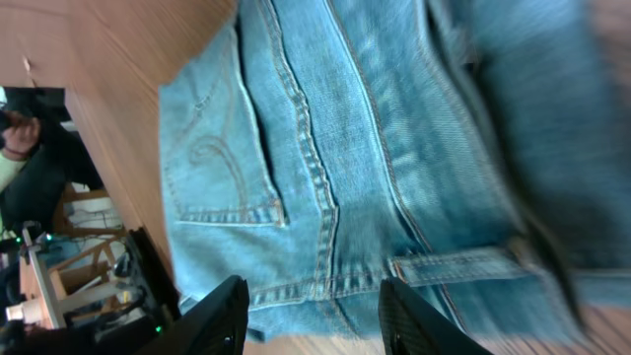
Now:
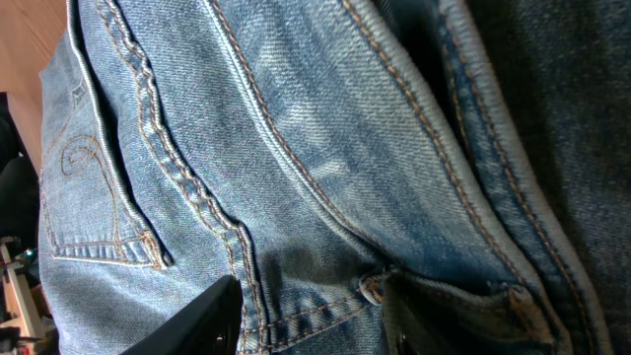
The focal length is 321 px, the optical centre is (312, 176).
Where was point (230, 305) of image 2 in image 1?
on the gripper
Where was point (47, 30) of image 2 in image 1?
[137, 42]
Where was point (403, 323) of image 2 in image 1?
on the gripper
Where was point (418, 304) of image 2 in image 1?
on the gripper
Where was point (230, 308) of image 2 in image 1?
on the gripper
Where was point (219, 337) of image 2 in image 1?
on the gripper
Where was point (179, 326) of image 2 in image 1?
on the gripper
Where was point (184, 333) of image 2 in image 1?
on the gripper
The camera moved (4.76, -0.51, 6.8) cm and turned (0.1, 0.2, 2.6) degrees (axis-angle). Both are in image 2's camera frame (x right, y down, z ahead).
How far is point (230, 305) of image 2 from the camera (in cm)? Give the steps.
Match in image 1: it moves with the camera, so can't triangulate
Depth by eye ≈ 8.6 cm
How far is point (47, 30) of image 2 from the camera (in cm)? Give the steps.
Match in image 1: (137, 42)
Lens distortion: small
Without the rotation = (137, 42) rotated by (-0.1, -0.2, -2.6) degrees = (130, 51)
Parallax in x = 130 − 47 = 83 px
Pixels from centre = 130 − 312 = -182 px
Depth = (focal length × move right − pixels from centre × move ahead) / parallax = (321 × 4.76 − (-182) × 6.8) / 83 = (1527.96 − (-1237.6)) / 83 = 2765.56 / 83 = 33.3 cm
